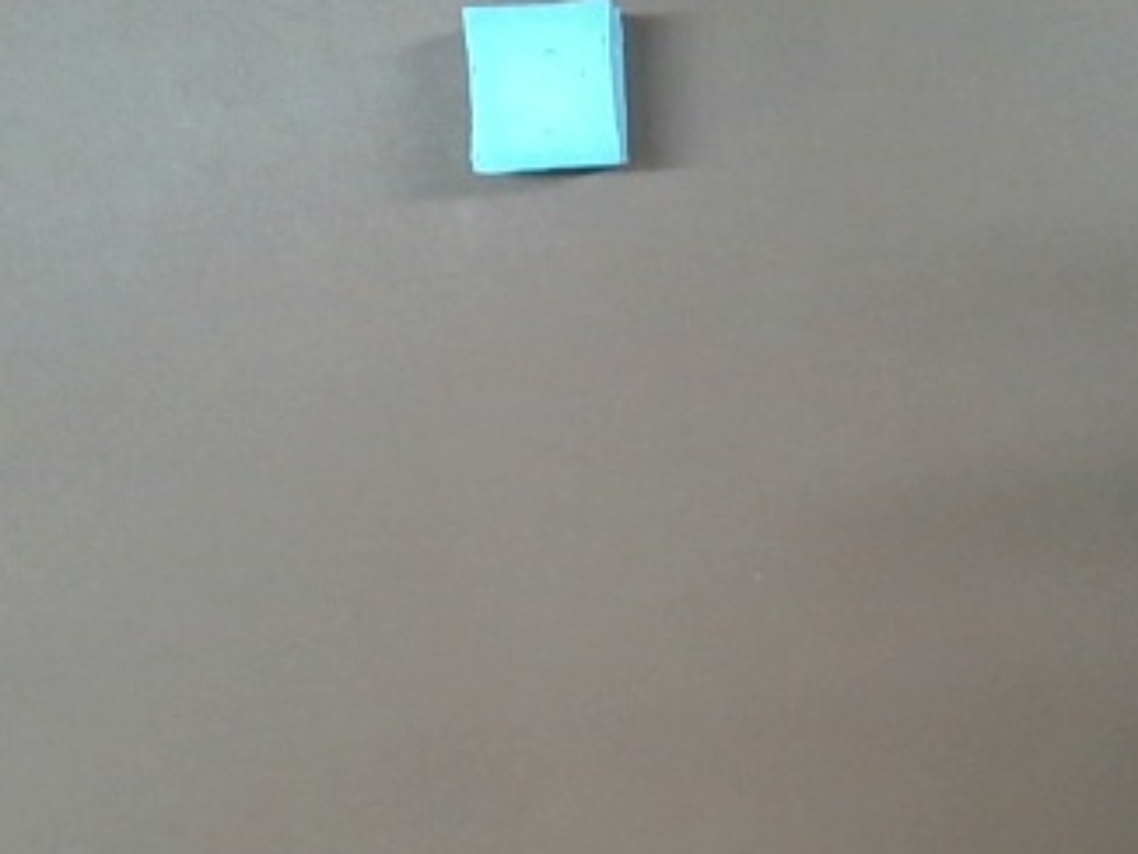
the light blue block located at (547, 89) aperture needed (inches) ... 2.5
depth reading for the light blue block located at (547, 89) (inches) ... 20.7
